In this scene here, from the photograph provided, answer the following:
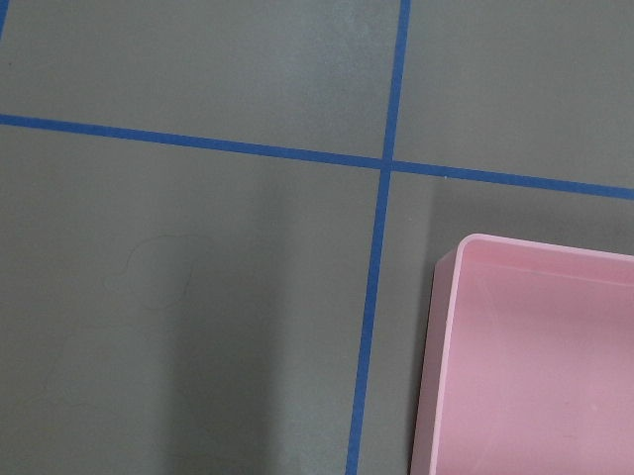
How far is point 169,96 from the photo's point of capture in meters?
0.45

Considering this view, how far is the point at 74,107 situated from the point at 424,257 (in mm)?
366

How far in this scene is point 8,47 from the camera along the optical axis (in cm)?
45.3

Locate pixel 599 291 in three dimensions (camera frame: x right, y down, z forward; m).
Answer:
(0.255, 0.050, 0.414)

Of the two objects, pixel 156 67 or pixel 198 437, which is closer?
pixel 198 437

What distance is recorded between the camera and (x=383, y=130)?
43.8 centimetres

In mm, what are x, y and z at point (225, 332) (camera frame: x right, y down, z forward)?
(-85, 89, 419)

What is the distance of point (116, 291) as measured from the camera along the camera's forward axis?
425 mm

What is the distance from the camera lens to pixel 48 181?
438mm

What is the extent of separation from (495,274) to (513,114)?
0.509 ft

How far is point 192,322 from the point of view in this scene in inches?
16.56

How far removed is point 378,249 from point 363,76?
6.66 inches

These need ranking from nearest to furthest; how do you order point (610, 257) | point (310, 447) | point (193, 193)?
point (610, 257) → point (310, 447) → point (193, 193)

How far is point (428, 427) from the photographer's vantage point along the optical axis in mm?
337

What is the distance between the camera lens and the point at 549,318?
0.41m

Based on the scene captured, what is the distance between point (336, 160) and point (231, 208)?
0.358 ft

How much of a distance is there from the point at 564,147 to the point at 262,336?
33.4 cm

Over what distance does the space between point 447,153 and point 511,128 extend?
0.07m

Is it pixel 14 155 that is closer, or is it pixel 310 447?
pixel 310 447

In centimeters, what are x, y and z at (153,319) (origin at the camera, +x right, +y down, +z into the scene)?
(-15.2, 7.7, 42.2)

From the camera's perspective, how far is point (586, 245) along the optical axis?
42.2 cm

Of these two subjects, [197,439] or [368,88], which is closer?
[197,439]

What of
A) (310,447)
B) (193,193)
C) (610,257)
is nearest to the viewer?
(610,257)
